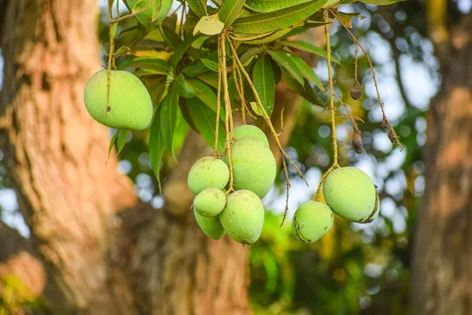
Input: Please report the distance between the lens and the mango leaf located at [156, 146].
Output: 5.1 ft
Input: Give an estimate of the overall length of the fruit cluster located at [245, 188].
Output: 0.5 ft
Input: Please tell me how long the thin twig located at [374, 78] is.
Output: 0.7 ft
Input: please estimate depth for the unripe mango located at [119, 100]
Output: 3.9 ft
